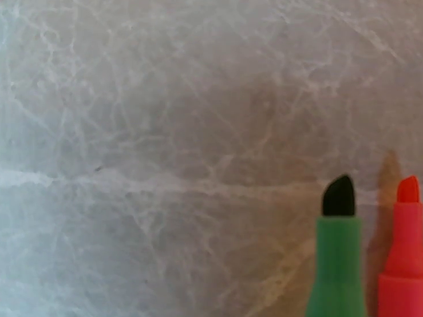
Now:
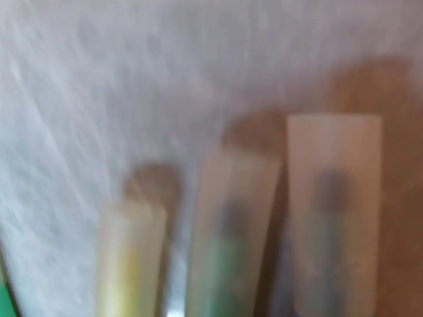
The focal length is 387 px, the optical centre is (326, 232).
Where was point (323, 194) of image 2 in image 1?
moved
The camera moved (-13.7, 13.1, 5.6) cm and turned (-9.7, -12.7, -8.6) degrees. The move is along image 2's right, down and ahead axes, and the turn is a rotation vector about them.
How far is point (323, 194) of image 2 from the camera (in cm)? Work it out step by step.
Match in image 1: it moved, so can't triangulate
Depth ≈ 5.8 cm
